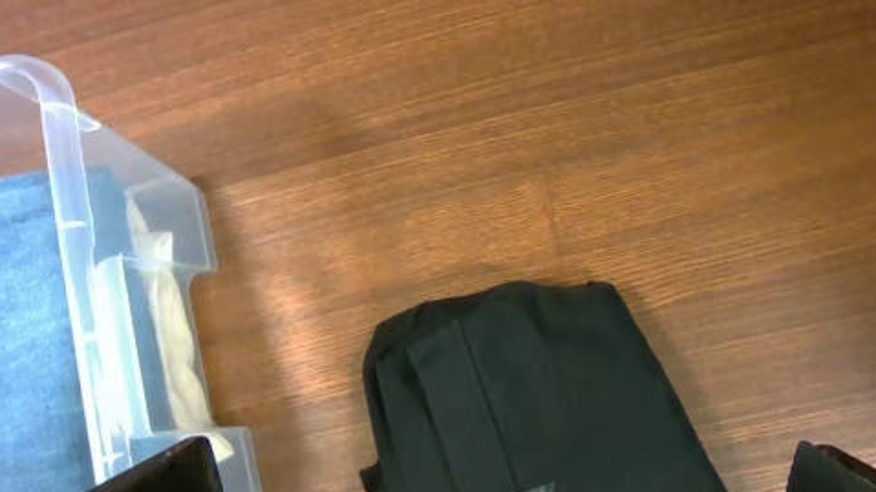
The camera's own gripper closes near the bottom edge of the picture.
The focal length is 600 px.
- Estimate how much forward motion is left before the fingertips come level with the dark garment seen at (520, 392). Roughly is fine. Say it as you would aloud.
- one hundred eighty-five millimetres
